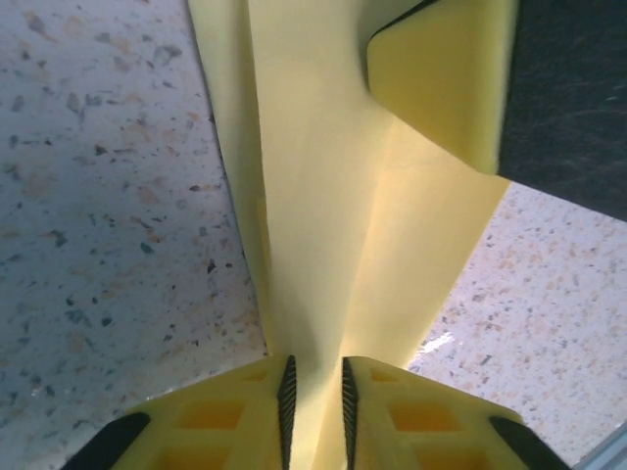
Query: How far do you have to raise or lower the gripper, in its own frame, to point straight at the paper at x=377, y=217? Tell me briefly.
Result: Roughly 27 mm up.
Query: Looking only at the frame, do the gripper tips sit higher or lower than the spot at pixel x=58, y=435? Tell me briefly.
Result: The gripper tips are higher in the frame.
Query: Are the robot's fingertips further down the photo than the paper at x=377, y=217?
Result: Yes.
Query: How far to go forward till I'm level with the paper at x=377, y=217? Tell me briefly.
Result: The paper at x=377, y=217: 34 mm.
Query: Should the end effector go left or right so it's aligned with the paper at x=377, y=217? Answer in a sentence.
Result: I'd say right.
